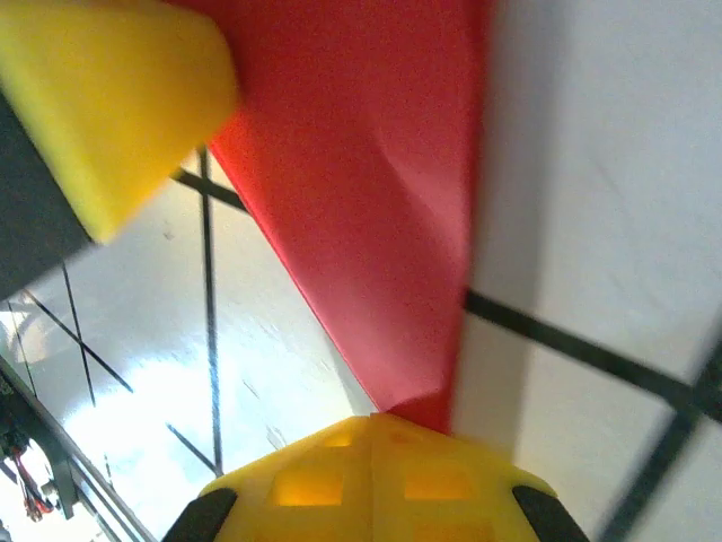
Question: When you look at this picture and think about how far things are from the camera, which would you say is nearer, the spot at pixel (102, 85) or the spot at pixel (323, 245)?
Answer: the spot at pixel (102, 85)

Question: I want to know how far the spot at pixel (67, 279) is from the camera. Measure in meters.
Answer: 0.186 meters

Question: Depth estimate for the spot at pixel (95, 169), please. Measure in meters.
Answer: 0.065 meters

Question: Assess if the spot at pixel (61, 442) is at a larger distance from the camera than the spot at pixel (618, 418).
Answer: yep

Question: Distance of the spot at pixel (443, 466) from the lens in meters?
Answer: 0.070 meters

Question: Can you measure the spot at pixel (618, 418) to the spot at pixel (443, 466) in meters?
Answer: 0.026 meters

